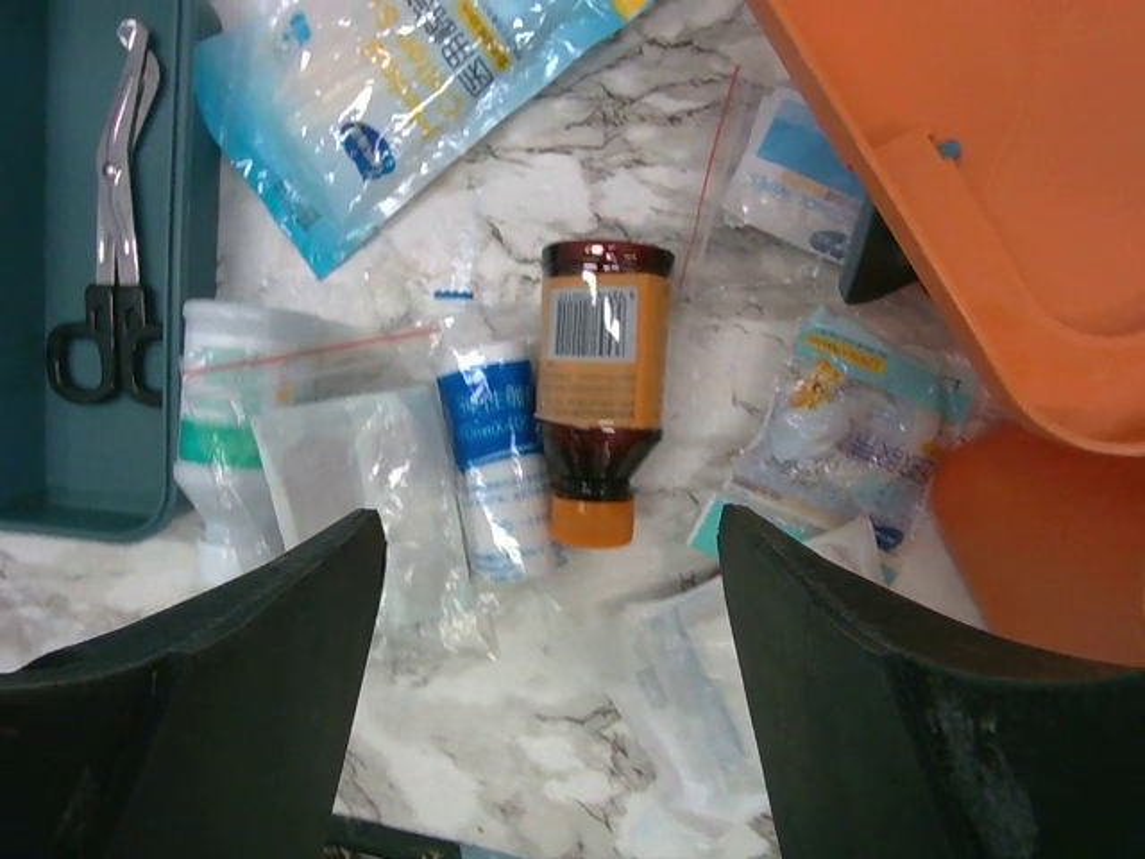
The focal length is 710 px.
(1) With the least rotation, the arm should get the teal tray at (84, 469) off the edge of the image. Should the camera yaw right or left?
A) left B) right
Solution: B)
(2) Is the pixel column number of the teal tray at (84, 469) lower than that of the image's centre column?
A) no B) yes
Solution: B)
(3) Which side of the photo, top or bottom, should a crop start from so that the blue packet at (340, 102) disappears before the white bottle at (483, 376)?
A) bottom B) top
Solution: B)
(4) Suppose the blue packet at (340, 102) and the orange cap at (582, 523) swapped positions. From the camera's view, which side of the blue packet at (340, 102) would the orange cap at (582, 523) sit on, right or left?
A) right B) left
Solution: B)
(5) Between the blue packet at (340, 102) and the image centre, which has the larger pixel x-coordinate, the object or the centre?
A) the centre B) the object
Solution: A)
